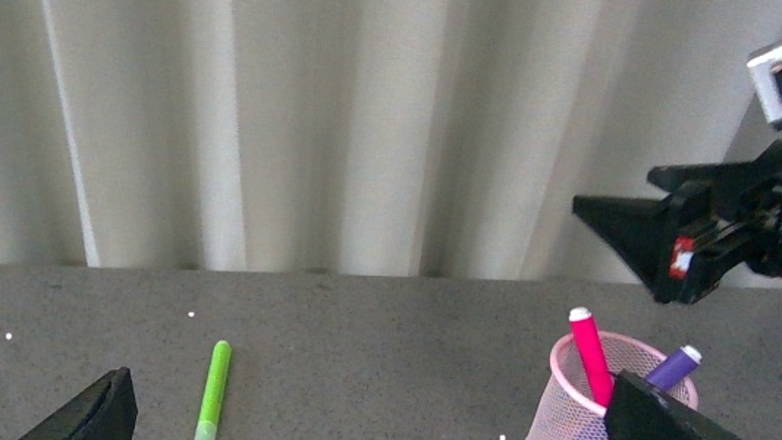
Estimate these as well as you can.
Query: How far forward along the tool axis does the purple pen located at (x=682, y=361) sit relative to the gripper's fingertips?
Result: Approx. 19.0 cm.
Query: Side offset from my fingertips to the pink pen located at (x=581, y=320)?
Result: 14.9 cm right or so.
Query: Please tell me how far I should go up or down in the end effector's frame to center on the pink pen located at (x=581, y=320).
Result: Go 12.5 cm down.
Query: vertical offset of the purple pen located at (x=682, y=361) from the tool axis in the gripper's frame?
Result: Go 14.7 cm down.
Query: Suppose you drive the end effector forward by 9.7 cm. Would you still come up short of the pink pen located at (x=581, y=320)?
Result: Yes
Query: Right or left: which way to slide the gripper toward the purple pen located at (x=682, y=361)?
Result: Easy: right.
